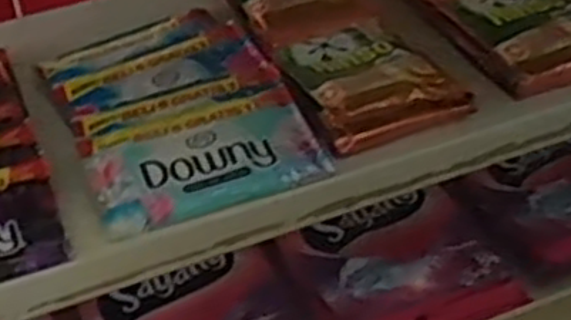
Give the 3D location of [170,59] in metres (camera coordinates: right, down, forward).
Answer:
(-0.066, -0.057, 0.527)

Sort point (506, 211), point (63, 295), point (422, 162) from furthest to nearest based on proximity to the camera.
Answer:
point (506, 211) → point (422, 162) → point (63, 295)

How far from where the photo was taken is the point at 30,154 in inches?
18.57

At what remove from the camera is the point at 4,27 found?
23.54 inches

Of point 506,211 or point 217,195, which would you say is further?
point 506,211

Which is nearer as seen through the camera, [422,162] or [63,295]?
[63,295]

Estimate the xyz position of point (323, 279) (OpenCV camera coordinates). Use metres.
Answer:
(0.024, 0.074, 0.583)

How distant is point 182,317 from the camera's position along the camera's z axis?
22.13 inches

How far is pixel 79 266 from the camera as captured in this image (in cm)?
42.0

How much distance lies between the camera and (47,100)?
0.518m

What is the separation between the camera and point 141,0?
60.8cm

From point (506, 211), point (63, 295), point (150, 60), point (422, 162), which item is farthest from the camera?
point (506, 211)

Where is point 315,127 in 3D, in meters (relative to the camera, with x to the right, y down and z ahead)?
(0.015, -0.017, 0.476)

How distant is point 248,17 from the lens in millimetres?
551

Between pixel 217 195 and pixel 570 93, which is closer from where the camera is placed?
pixel 217 195

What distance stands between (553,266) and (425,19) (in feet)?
0.608

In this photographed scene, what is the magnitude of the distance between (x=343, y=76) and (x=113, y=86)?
12.7cm

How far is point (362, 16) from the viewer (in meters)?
0.553

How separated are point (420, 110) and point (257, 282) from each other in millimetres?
165

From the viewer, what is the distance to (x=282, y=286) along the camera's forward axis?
575 mm

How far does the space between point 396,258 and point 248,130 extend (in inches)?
6.29

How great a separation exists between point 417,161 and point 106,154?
0.514ft
